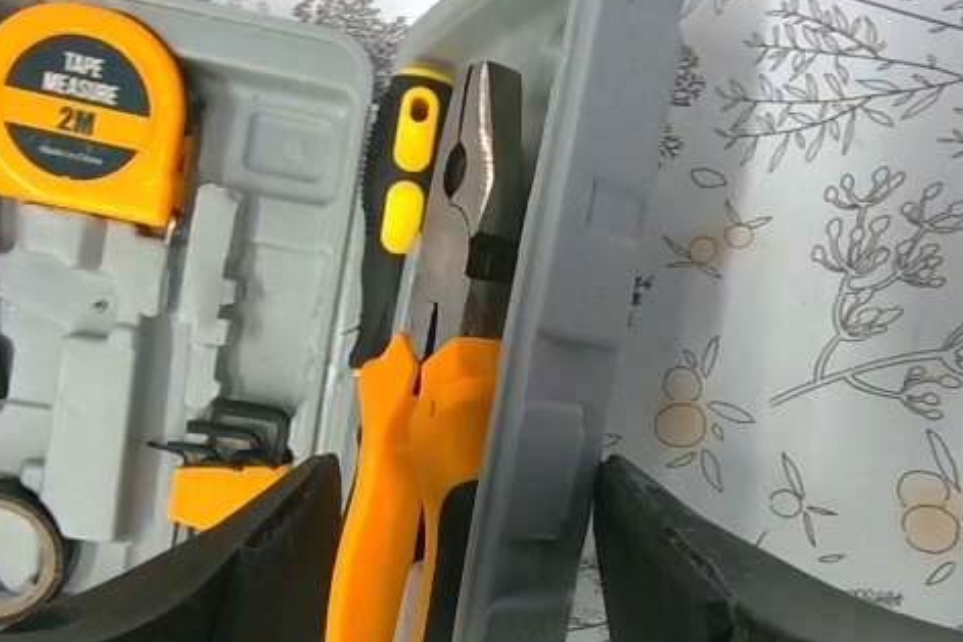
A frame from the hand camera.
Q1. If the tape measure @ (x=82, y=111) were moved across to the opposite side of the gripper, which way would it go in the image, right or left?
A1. right

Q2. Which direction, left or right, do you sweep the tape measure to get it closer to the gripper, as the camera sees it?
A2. right

